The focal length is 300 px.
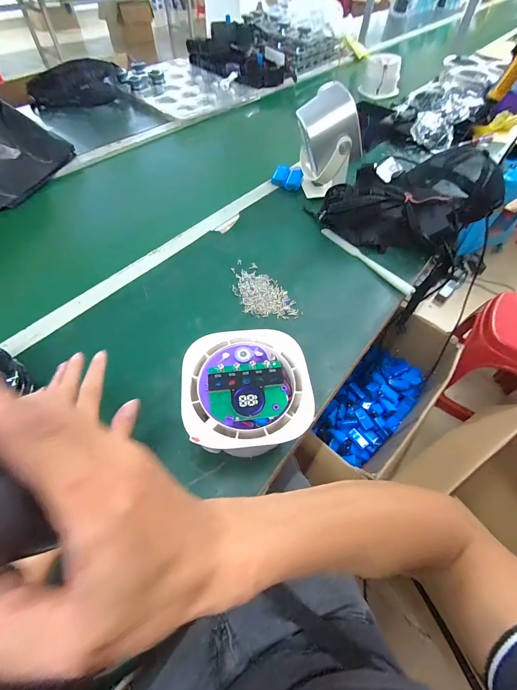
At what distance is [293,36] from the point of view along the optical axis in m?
1.140

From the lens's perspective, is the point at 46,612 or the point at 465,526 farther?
the point at 465,526

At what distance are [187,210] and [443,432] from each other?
1.300 m

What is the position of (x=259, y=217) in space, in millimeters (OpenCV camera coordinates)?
(3, -289, 686)

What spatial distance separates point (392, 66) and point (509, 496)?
150.8 cm

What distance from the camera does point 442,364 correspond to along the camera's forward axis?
96.4 centimetres

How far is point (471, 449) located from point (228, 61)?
1667 mm

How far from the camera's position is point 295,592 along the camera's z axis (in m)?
0.449

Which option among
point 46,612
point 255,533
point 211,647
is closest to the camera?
point 46,612

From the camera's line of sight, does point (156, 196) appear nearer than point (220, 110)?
No

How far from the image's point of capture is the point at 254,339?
0.373 meters

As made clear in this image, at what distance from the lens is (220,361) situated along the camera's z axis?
0.350m

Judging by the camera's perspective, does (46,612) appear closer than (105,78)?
Yes

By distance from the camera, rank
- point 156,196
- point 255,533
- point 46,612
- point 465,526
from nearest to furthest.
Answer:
point 46,612
point 255,533
point 465,526
point 156,196

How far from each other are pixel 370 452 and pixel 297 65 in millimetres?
1479

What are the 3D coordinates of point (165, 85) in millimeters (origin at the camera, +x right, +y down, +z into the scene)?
(-327, -913, 1061)

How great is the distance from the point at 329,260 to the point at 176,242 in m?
0.313

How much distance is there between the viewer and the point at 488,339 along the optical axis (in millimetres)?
907

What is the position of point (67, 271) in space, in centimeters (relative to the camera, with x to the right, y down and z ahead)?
(-62.1, -23.8, 98.0)

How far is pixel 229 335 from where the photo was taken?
0.374 metres

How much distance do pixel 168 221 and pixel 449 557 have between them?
129.3 cm

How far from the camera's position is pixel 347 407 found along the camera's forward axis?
1016 mm

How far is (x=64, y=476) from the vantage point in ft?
0.346
